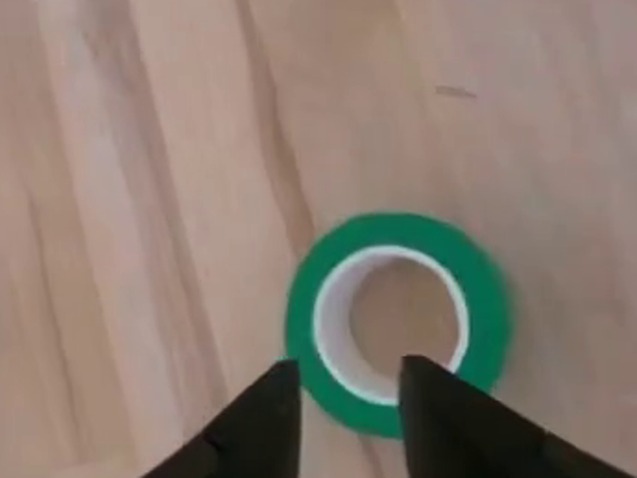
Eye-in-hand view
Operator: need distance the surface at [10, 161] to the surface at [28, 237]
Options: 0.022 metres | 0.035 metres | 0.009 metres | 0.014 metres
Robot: 0.035 metres
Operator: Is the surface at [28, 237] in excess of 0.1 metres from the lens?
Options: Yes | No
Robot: Yes
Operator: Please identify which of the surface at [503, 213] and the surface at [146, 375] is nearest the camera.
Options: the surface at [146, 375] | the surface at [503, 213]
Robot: the surface at [503, 213]
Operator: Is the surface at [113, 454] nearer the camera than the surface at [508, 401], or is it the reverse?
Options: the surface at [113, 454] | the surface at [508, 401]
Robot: the surface at [508, 401]
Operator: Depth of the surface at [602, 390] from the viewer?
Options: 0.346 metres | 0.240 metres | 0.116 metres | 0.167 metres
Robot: 0.167 metres
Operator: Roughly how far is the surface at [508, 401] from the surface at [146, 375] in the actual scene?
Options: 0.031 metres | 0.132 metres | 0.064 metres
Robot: 0.132 metres
